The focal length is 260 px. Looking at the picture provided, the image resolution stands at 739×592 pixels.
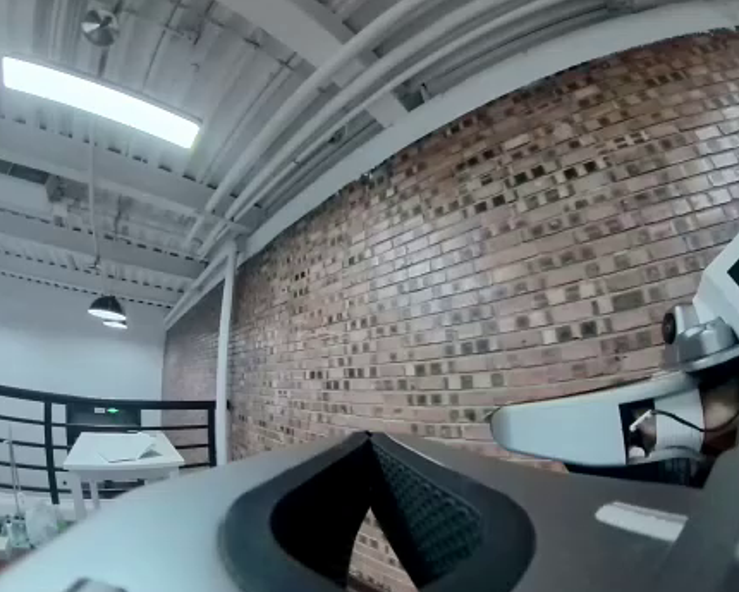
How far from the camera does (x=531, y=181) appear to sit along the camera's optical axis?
2.813 ft

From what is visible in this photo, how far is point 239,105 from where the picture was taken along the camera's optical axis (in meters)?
1.543

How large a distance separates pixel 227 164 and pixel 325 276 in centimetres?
155.3

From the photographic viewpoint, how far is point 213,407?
2.089 m

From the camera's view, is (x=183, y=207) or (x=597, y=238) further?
(x=183, y=207)

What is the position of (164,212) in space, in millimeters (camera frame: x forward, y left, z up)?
(2480, 2350, 986)

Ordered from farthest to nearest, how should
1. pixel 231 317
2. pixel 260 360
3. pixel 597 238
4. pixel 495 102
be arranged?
pixel 231 317 → pixel 260 360 → pixel 495 102 → pixel 597 238

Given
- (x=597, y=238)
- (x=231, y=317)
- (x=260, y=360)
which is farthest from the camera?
(x=231, y=317)

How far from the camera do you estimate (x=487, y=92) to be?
104.3 cm

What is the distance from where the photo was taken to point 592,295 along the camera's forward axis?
66.4 centimetres

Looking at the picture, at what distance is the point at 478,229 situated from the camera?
3.191 ft

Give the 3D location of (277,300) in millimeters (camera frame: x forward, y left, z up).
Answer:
(1901, 694, -29)

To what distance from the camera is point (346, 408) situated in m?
1.227

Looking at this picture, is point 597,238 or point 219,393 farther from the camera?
point 219,393

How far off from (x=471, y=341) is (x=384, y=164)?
110.1cm

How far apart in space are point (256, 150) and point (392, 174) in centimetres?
90.9

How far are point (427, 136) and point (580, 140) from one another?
2.438ft

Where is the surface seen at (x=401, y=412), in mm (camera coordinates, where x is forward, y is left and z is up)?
(1020, -133, -485)

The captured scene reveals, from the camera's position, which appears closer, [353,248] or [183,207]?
[353,248]

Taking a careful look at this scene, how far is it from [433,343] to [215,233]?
7.759ft

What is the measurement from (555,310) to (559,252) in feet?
0.652

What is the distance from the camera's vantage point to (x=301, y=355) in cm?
156.1

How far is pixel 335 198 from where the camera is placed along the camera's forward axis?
1.661 m
